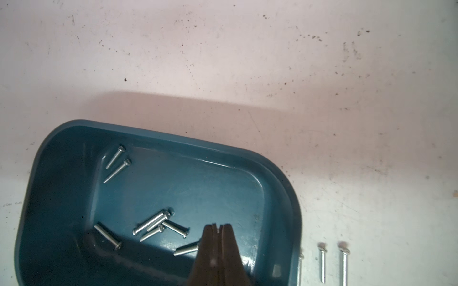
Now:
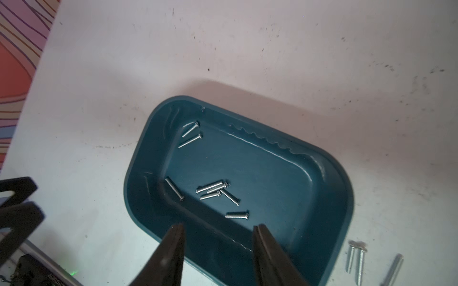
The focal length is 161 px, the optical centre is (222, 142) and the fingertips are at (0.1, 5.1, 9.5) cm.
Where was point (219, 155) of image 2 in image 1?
[155, 180]
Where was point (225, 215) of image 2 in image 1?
[173, 252]
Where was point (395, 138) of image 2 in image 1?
[339, 114]
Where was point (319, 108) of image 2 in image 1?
[255, 98]
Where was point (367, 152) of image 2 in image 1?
[313, 137]
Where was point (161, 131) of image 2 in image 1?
[80, 167]
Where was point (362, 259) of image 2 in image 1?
[346, 263]
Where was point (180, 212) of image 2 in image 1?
[118, 265]
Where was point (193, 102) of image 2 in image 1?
[94, 127]
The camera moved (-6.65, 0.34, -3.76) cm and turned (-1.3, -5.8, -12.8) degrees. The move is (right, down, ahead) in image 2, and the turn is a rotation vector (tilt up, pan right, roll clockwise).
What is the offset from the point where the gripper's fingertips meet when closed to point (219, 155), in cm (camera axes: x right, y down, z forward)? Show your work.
In image 1: (155, 180)
Lens distortion: small
Without the rotation = (155, 180) rotated by (1.3, 5.8, 12.8) degrees = (168, 162)
Shift in x = 168 - 219 = -51 px
Pixels from centre = 168 - 222 = -54 px
Depth = (focal length * move right - pixels from centre * move ahead) / shift = (161 * (-6.65) - (-54) * (-3.76)) / (-51) = (-1070.65 - 203.04) / (-51) = -1273.69 / (-51) = 25.0 cm
Right of the camera ≈ -0.3 cm
Down from the camera ≈ 1.9 cm
Offset = (right, down, depth) - fingertips = (-0.3, 1.9, 25.0) - (0.1, 5.1, 9.5) = (-0.4, -3.2, 15.5) cm
Would closing now pinch that exact spot? no
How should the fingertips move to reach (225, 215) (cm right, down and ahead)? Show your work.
In image 1: (173, 252)
Lens distortion: small
Without the rotation = (173, 252) rotated by (1.3, 5.8, 12.8) degrees = (169, 232)
Shift in x = 169 - 225 = -56 px
Pixels from centre = 169 - 222 = -53 px
Depth = (focal length * move right - pixels from centre * move ahead) / shift = (161 * (-6.65) - (-53) * (-3.76)) / (-56) = (-1070.65 - 199.28) / (-56) = -1269.93 / (-56) = 22.7 cm
Right of the camera ≈ 0.4 cm
Down from the camera ≈ 9.6 cm
Offset = (right, down, depth) - fingertips = (0.4, 9.6, 22.7) - (0.1, 5.1, 9.5) = (0.3, 4.5, 13.2) cm
Would closing now pinch that exact spot? no
